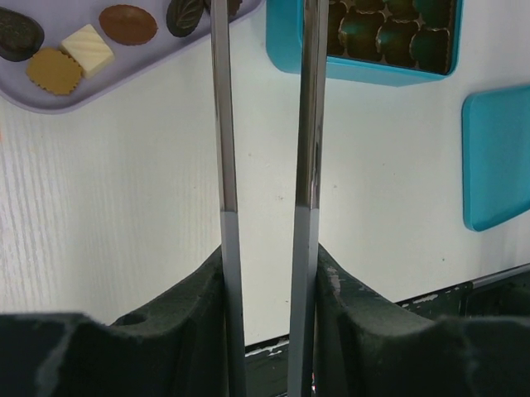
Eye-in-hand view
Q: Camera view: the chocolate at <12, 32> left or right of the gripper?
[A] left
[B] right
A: A
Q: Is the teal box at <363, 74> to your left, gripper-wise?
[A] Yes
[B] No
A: B
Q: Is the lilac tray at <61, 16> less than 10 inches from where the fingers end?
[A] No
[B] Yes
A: B
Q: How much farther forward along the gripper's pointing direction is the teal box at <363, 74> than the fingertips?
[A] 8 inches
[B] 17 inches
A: A
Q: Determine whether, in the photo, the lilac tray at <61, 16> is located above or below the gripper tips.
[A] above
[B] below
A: A
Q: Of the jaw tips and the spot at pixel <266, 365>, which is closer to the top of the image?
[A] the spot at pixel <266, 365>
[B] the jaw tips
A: B
